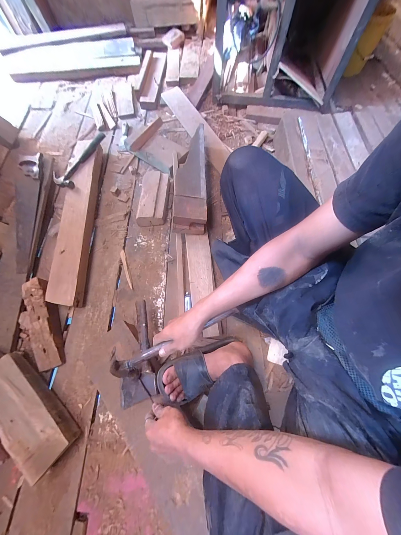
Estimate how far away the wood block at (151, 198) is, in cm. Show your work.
Edge pixels: (159, 171), (149, 226)
Actual size: about 23.8 cm
Size in the image = sqrt((159 - 149)^2 + (226 - 171)^2) = 56 px
Focal length: about 190 px
Depth = focal length * actual size / size in the image = 190 * 23.8 / 56 = 80.8 cm
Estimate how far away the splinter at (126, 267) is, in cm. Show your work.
Edge pixels: (121, 250), (131, 289)
Actual size: about 15.4 cm
Size in the image = sqrt((131 - 121)^2 + (289 - 250)^2) = 40 px
Depth = focal length * actual size / size in the image = 190 * 15.4 / 40 = 73.2 cm
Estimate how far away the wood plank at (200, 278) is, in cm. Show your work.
Edge pixels: (196, 235), (207, 336)
Actual size: about 35.0 cm
Size in the image = sqrt((207 - 196)^2 + (336 - 235)^2) = 102 px
Depth = focal length * actual size / size in the image = 190 * 35.0 / 102 = 65.2 cm
